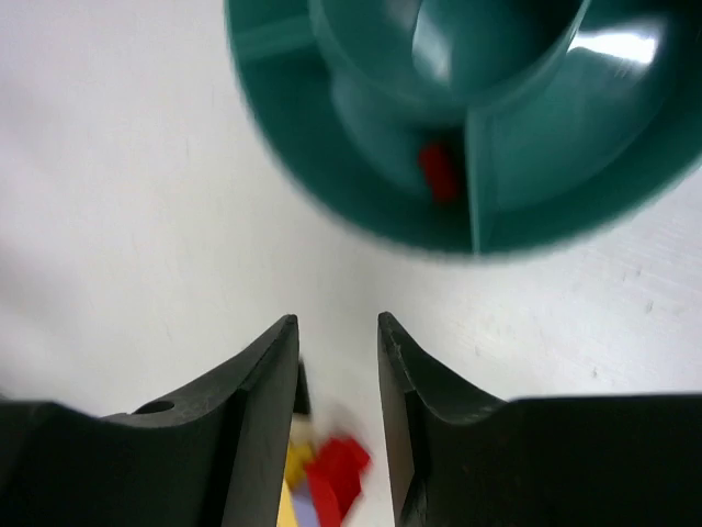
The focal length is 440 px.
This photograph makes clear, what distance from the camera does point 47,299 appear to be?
0.391m

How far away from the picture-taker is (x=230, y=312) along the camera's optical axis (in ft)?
1.013

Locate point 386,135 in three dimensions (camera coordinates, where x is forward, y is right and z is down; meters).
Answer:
(0.196, 0.015, -0.059)

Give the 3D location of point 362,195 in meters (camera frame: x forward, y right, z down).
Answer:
(0.165, 0.004, -0.027)

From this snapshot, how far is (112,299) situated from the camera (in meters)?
0.355

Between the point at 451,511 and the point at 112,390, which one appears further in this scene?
the point at 112,390

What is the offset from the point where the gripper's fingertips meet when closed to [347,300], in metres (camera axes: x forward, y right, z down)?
(0.118, 0.001, 0.001)

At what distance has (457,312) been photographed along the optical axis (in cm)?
24.2

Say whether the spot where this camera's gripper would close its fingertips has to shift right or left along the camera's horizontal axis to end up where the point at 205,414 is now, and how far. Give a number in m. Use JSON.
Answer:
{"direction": "left", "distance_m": 0.018}

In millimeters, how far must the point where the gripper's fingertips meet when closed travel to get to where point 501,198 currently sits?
92

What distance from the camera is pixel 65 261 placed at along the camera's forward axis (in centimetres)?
36.3

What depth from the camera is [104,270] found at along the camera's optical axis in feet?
1.138

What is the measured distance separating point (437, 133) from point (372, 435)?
0.675 feet

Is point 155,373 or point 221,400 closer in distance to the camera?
point 221,400

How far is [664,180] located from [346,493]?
0.838 feet

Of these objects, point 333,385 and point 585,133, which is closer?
point 585,133

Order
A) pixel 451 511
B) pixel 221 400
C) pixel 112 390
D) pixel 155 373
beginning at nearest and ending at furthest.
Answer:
pixel 451 511 → pixel 221 400 → pixel 155 373 → pixel 112 390

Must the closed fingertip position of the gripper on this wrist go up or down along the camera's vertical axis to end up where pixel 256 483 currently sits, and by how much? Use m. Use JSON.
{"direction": "down", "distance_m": 0.023}

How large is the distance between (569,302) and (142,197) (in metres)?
0.281

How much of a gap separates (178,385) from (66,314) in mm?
129

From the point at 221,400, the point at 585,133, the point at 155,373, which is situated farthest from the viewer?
the point at 155,373

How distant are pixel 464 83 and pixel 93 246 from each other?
30.6 centimetres

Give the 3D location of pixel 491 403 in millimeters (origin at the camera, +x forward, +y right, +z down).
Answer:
(73, 24, 23)

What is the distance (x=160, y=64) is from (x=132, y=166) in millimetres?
74

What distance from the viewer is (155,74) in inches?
10.44

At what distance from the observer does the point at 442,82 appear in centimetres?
18.5

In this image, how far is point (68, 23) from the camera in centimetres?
27.7
